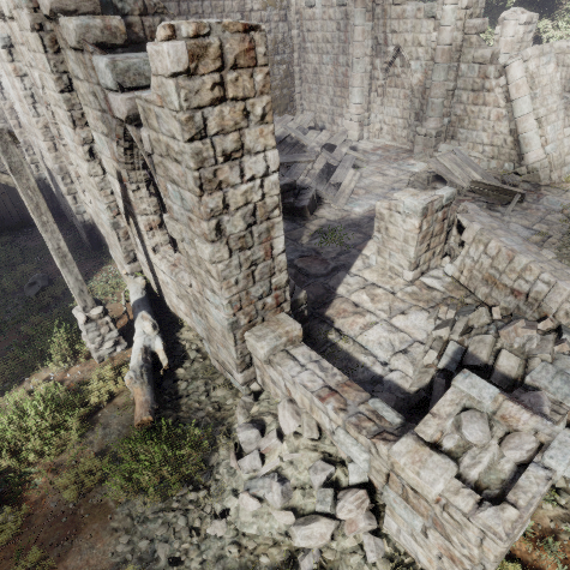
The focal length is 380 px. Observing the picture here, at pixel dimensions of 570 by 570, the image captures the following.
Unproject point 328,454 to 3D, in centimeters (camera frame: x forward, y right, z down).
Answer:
(562, 67, 259)

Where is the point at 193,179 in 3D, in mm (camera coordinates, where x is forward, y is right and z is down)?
(5125, -1134, -1317)

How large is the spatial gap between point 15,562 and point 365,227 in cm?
1105

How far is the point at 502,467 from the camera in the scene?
3.67m

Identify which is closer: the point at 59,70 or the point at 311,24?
the point at 59,70

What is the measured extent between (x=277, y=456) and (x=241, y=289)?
105 inches

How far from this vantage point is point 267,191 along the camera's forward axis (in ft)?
19.1

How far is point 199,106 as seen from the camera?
4.77 metres

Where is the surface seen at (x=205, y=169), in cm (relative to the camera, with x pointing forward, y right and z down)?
(512, -98, -144)

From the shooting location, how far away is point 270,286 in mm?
6631

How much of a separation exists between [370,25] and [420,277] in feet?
46.5

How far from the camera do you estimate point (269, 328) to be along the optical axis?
673cm

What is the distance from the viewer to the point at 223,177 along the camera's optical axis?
5.31 metres

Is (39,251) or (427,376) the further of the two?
(39,251)

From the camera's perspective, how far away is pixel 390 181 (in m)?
15.6

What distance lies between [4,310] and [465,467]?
12.8 meters

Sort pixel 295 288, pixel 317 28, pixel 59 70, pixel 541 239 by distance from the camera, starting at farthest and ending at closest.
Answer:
pixel 317 28
pixel 541 239
pixel 59 70
pixel 295 288

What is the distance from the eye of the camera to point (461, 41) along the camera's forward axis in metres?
15.3

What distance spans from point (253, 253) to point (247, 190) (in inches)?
39.2

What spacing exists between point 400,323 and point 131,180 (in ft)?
21.4

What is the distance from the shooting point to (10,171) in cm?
684

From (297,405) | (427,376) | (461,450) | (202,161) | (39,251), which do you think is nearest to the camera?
(461,450)

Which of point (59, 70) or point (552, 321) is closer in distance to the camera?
point (552, 321)
